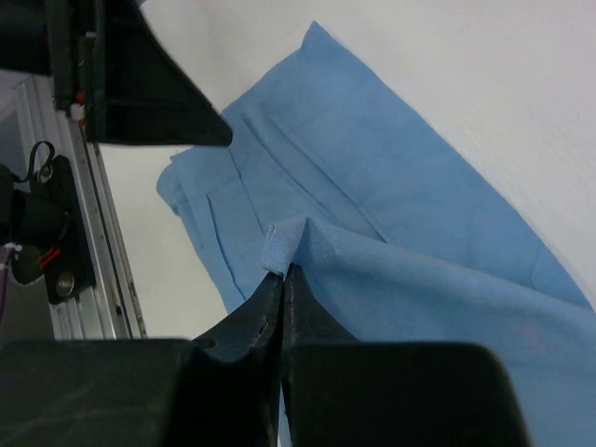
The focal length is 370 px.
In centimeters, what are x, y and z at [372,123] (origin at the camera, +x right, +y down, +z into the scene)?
(6.8, -9.5, 34.0)

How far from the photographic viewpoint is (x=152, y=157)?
0.442 metres

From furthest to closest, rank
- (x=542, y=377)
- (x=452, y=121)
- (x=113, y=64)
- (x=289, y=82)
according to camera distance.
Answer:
(x=289, y=82) → (x=452, y=121) → (x=542, y=377) → (x=113, y=64)

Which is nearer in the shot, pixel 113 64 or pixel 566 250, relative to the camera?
pixel 113 64

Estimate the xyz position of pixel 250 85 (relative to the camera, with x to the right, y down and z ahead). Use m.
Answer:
(-0.056, -0.158, 0.412)

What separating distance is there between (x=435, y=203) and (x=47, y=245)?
0.452 m

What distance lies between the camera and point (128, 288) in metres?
0.413

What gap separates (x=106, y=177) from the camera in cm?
46.5

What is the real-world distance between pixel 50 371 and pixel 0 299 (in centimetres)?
59.9

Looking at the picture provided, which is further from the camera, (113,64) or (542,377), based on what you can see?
(542,377)

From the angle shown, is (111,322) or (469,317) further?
(111,322)

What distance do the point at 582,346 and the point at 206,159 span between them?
0.361 metres

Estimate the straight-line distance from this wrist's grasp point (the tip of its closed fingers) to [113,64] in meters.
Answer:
0.146

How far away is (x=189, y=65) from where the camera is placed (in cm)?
45.6

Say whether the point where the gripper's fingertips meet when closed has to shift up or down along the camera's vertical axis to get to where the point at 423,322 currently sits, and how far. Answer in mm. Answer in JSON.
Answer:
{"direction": "down", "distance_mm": 54}

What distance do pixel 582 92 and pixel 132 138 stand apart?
0.330 metres

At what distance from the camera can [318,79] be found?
375 millimetres

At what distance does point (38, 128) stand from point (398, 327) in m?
0.575

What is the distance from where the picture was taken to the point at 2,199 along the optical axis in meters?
0.379

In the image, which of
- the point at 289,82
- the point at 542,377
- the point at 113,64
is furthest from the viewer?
the point at 289,82

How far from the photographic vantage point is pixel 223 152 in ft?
1.292

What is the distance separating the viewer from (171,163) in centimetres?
41.8

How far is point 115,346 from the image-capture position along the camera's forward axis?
3.4 centimetres

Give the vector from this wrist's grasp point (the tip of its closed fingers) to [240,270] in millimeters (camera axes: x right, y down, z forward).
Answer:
(-52, 23, 205)

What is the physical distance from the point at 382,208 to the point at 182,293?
8.76 inches

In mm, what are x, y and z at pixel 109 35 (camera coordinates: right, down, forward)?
(-96, -96, 184)

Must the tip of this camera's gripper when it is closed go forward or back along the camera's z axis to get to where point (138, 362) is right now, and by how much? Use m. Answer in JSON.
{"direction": "back", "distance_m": 0.116}
